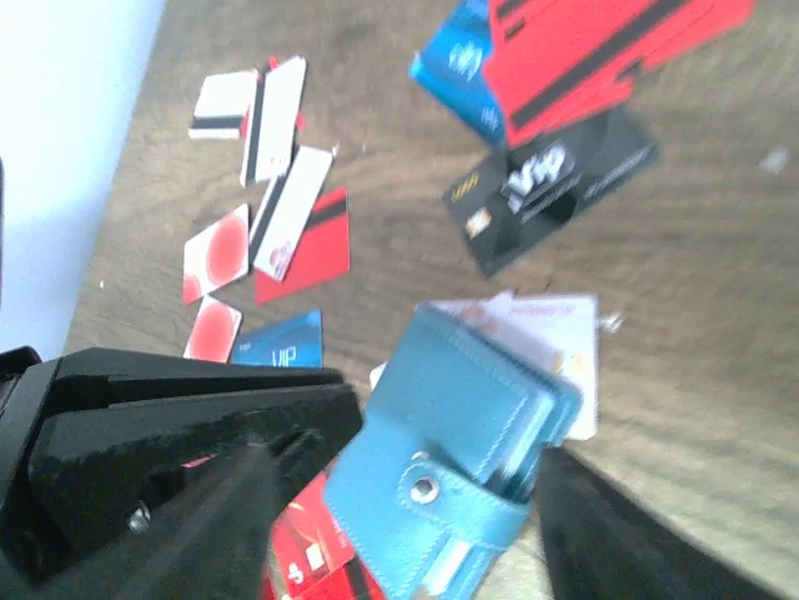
> Follow the gripper's pointing line: does it get within 45 mm of the white card at (312, 163)?
a: Yes
b: No
b
> To aim the TCP right at the black card at (528, 188), is that up or down in the image?
a: down
b: up
b
> Under 300 mm from my fingertips to the blue card at (290, 343)?
a: No
b: Yes
b
> What left-right shift would put the TCP in line with the black card at (528, 188)?
a: right by 55 mm
b: left by 55 mm
a
> Measured only along the gripper's pointing direction, how far away from the fingertips is the black card at (528, 188)?
a: 89 mm
b: 144 mm
b
